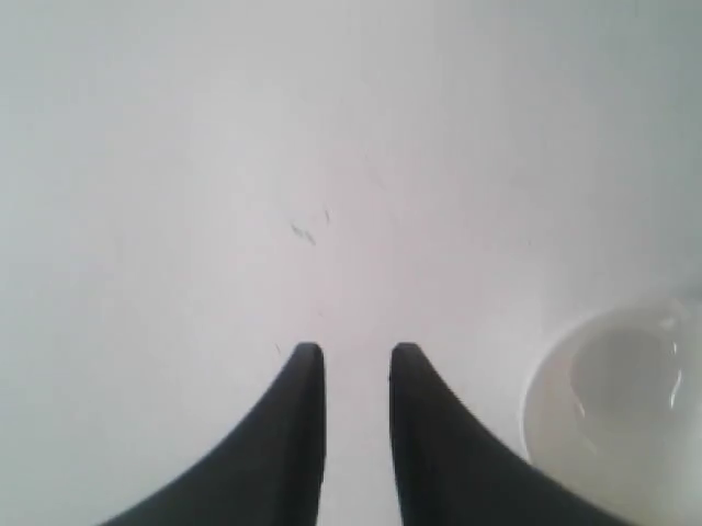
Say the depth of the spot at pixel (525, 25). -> Approximately 26.3cm
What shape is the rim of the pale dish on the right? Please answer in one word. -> Round
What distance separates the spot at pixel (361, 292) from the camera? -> Approximately 29.2cm
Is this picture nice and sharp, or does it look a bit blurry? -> It looks soft and somewhat blurry.
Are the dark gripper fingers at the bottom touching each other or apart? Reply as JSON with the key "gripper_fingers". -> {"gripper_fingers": "apart"}
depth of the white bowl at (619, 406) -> Approximately 28.4cm
